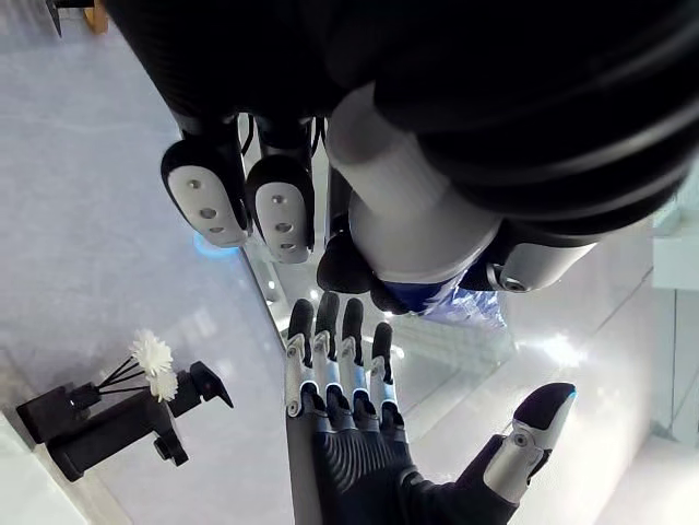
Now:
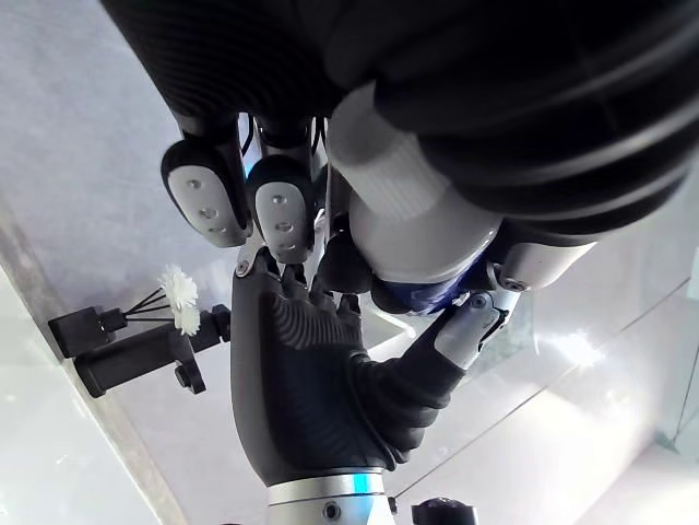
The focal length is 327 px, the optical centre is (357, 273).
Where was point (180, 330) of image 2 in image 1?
[157, 397]
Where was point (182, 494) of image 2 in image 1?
out of view
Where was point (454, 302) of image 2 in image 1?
on the gripper
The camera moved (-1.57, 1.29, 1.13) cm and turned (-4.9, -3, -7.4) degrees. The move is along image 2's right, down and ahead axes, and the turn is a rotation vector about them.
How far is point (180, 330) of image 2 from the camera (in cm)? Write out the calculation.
In image 1: (157, 397)
Lens distortion: small
Without the rotation = (157, 397) rotated by (4.9, 3, 7.4) degrees = (173, 339)
Shift in y = 339 - 330 = 9 px, too small to triangulate
Depth by eye ~ 43.7 cm
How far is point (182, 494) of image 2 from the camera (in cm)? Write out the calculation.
In image 1: out of view, so can't triangulate
Depth by eye ~ 57.2 cm
